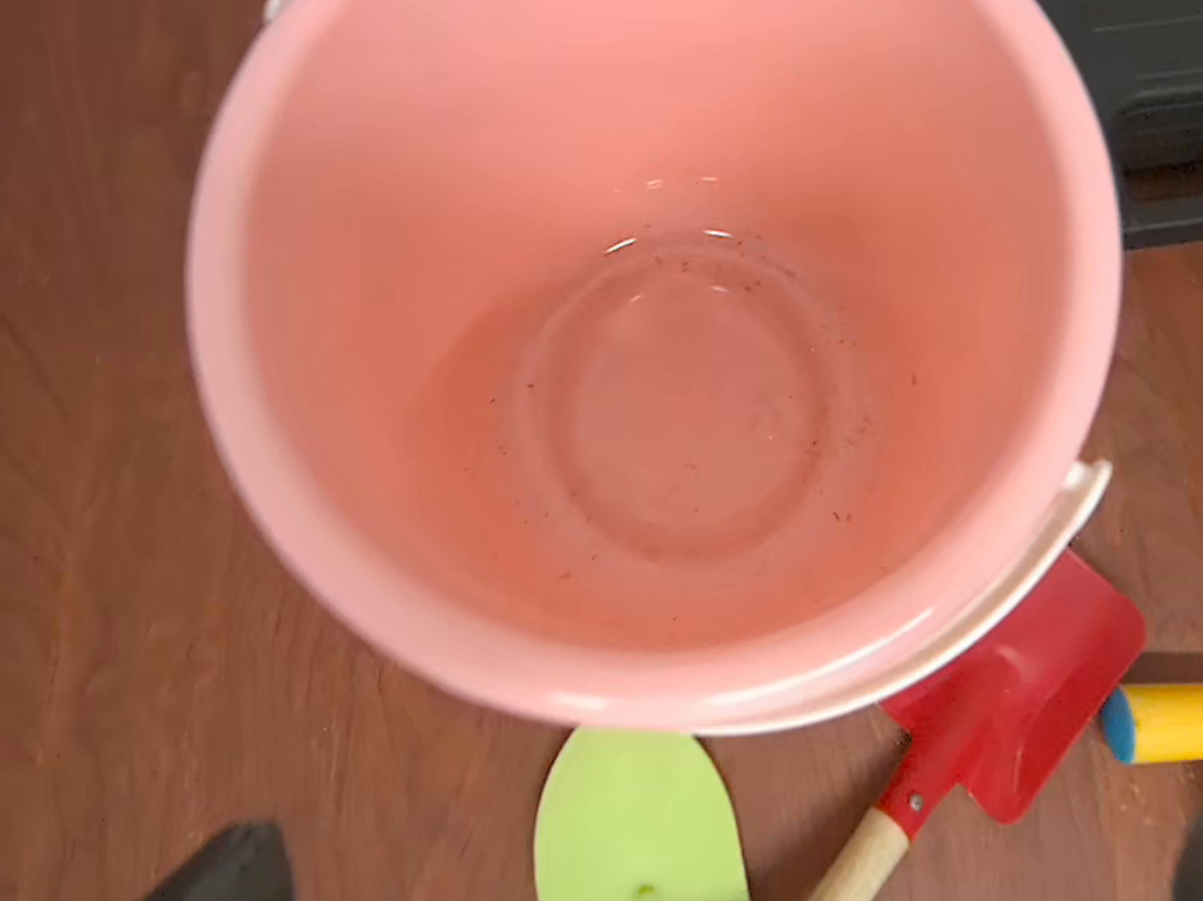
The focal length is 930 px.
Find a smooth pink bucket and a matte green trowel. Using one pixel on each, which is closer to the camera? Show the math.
Smooth pink bucket: at (651, 246), depth ≈ 40.6 cm
Matte green trowel: at (642, 874), depth ≈ 33.9 cm
Depths: 33.9 < 40.6
Answer: matte green trowel
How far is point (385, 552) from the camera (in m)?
0.203
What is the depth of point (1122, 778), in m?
0.348
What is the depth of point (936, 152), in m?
0.271
